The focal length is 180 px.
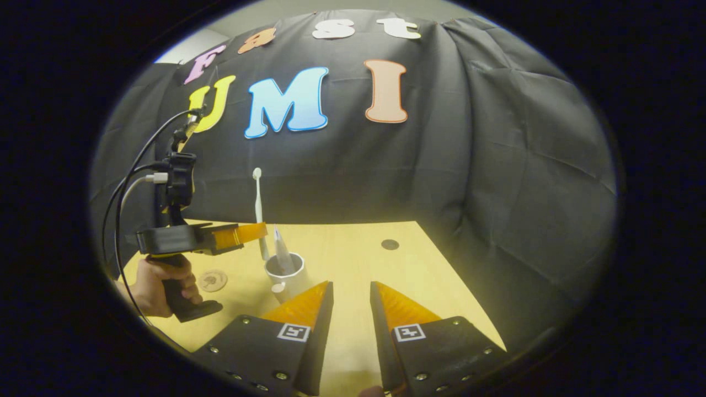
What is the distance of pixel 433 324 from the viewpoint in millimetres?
64

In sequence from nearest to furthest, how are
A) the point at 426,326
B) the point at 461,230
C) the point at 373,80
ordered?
1. the point at 426,326
2. the point at 373,80
3. the point at 461,230

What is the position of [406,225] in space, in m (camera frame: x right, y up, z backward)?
(0.197, -0.097, -0.649)

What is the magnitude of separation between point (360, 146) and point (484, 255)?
0.649 m

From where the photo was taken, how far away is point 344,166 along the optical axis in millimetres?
621

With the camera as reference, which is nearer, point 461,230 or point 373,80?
point 373,80

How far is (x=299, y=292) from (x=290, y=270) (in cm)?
5.5

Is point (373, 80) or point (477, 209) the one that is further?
point (477, 209)

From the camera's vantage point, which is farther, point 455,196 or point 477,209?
point 455,196

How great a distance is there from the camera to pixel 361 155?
609 millimetres

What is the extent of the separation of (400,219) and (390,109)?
1.607 ft

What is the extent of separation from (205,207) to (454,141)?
1.146 meters

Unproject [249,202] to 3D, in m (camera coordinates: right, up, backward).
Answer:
(-0.435, 0.003, -0.647)

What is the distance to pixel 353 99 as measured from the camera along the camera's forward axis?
0.525 metres

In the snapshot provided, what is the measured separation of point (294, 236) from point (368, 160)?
397 mm

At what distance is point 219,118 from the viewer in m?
0.514

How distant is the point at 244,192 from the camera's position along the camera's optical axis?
0.631 meters

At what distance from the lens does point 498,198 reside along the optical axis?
0.472m

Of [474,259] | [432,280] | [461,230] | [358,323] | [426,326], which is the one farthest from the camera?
[461,230]

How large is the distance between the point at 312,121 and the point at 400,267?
1.943 feet

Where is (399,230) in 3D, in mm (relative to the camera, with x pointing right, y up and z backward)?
(161, -110, -621)

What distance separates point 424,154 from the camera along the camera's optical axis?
0.615 metres

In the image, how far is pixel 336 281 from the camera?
1.251 ft
